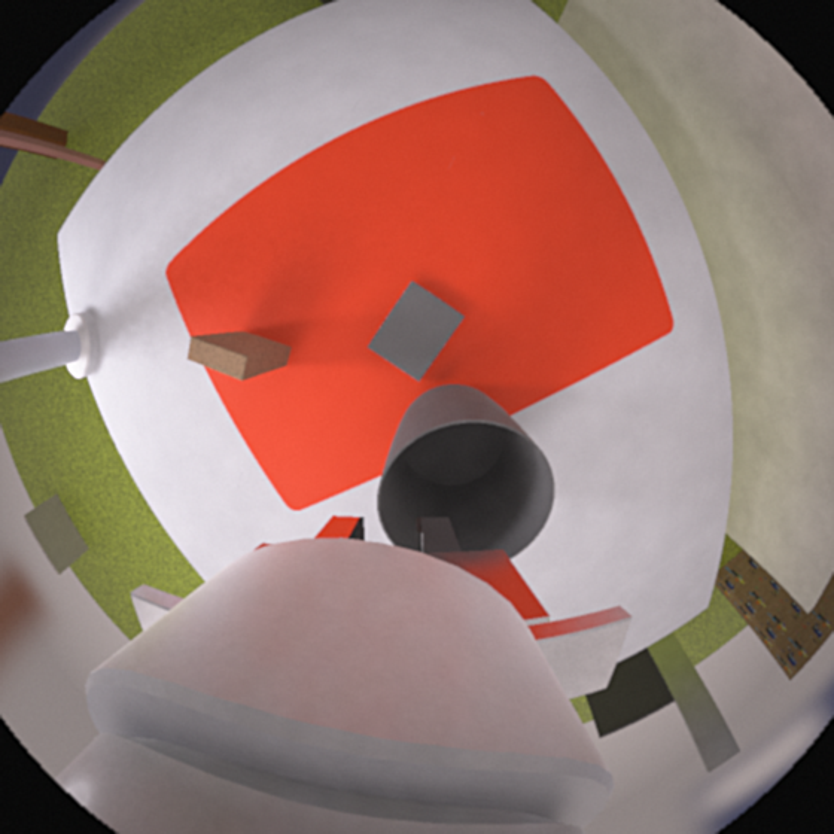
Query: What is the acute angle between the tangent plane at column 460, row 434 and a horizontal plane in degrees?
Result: roughly 0 deg
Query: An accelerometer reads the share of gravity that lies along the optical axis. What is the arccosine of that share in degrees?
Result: roughly 16 deg
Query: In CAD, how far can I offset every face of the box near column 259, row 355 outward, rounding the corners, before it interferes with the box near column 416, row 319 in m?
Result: roughly 0.070 m
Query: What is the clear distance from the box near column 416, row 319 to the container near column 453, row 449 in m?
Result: roughly 0.011 m
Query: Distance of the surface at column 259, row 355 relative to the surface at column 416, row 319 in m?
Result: roughly 0.121 m
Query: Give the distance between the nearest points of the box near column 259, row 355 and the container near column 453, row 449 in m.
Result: roughly 0.110 m
